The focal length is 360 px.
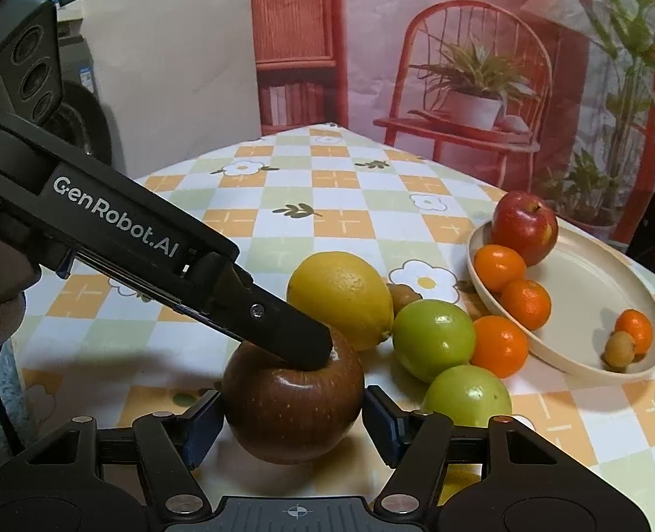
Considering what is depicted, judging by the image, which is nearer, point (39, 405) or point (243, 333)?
point (243, 333)

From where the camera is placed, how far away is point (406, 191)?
1.376ft

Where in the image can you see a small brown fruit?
[619, 349]

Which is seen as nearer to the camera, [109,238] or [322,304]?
[109,238]

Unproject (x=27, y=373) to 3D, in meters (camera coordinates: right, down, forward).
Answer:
(-0.211, 0.070, 0.186)

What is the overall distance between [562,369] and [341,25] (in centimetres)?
81.3

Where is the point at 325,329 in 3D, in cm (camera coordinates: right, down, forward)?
(-0.1, 2.2, 12.5)

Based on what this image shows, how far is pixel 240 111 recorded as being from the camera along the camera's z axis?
1.126m

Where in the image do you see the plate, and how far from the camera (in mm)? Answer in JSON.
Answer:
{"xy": [594, 281], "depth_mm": 280}

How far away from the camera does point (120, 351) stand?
21.1cm

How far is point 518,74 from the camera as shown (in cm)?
74.2

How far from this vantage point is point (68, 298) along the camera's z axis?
9.93 inches

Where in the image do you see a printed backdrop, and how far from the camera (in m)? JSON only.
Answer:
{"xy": [457, 66], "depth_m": 0.752}

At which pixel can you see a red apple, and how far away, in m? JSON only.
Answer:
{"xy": [523, 226], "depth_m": 0.261}

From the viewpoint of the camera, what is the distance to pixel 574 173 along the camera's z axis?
875 mm

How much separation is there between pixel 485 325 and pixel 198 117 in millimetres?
1214

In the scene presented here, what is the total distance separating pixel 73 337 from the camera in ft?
0.716

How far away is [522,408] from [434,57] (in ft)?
2.688

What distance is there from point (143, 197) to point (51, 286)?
28.5 cm

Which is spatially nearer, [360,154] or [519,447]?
[519,447]

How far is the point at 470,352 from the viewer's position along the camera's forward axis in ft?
0.593
